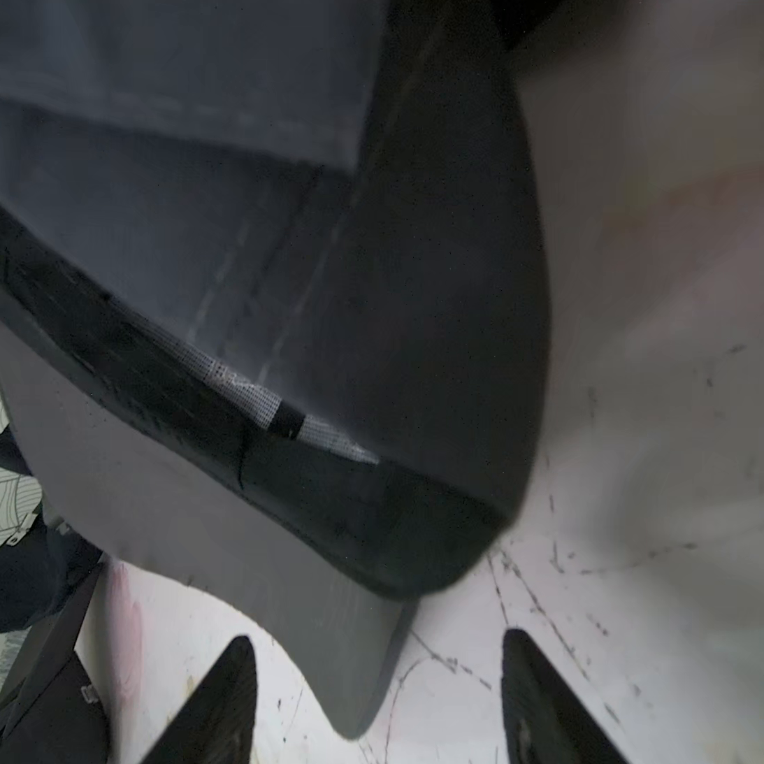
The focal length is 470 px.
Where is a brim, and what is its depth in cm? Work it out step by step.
Position in the image: (348, 678)
Endpoints: (11, 419), (390, 678)
Size in the image = √((390 − 11)² + (678 − 419)²) = 459 px
Physical size ≈ 16.5 cm
Distance = focal length × physical size ÷ size in the image = 470 × 16.5 ÷ 459 = 16.9 cm
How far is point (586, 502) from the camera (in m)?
0.114
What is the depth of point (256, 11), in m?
0.044
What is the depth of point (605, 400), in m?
0.111
